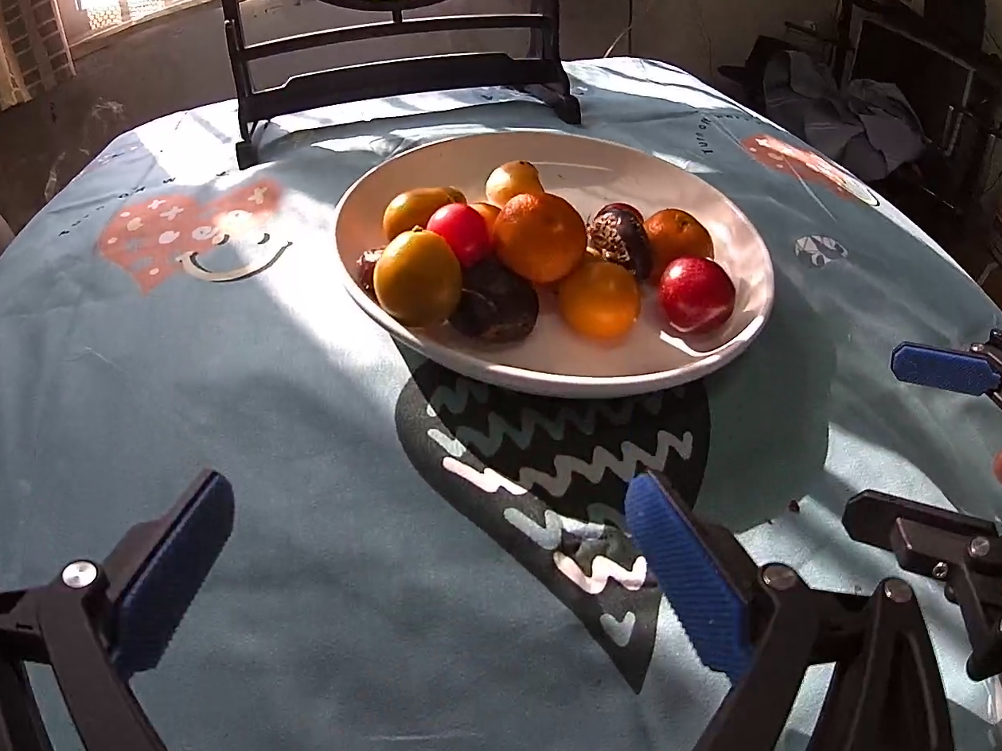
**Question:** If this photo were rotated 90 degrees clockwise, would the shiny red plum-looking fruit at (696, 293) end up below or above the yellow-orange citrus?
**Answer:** below

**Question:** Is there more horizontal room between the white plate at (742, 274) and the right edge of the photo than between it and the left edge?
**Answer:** no

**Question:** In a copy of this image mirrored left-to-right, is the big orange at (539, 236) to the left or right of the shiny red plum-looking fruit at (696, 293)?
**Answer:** right

